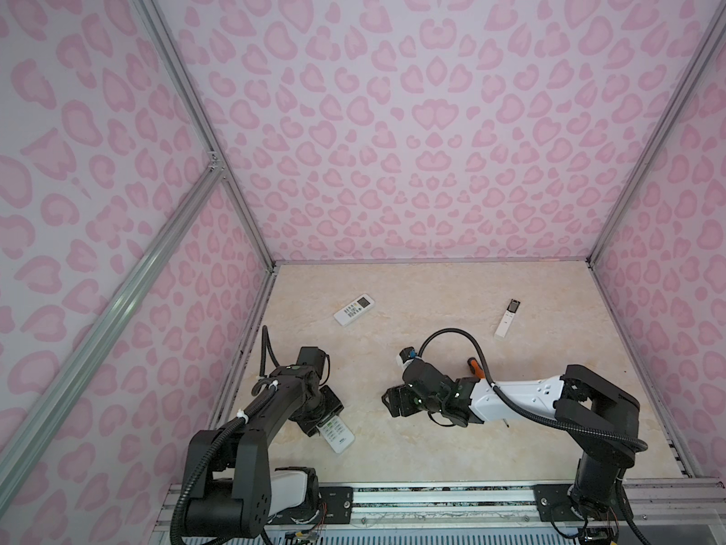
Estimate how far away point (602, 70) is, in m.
0.816
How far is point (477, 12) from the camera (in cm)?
73.5
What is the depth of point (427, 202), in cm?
108.2
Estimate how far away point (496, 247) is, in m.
1.228
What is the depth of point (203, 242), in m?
0.904
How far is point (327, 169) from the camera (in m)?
0.989
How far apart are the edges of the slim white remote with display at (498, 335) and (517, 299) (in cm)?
14.5
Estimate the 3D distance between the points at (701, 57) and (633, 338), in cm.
74.3
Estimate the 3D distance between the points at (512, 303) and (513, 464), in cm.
47.0
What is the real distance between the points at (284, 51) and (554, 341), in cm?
103.6
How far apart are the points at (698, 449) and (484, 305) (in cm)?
64.5
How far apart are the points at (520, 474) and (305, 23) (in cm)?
112.3
